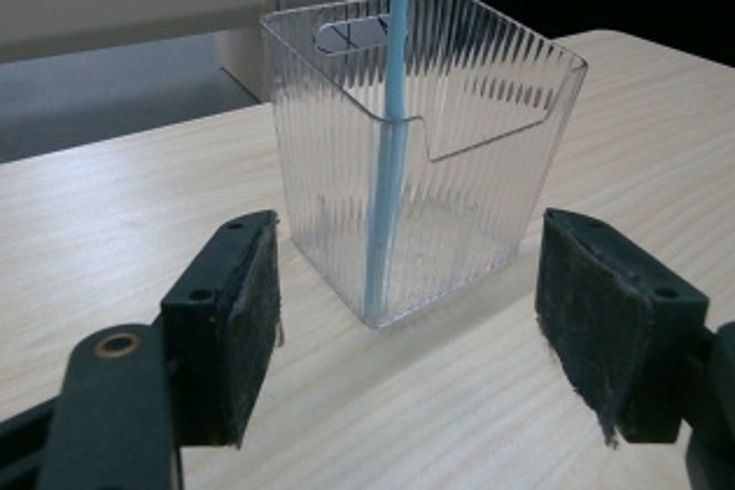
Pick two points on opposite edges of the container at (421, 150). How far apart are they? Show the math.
Real size ≈ 14.4 cm
Edge pixels: (349, 1), (506, 263)
Size in the image = √((506 - 349)² + (263 - 1)²) = 305 px
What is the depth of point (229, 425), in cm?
7.4
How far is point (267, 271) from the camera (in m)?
0.093
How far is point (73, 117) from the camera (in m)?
1.655
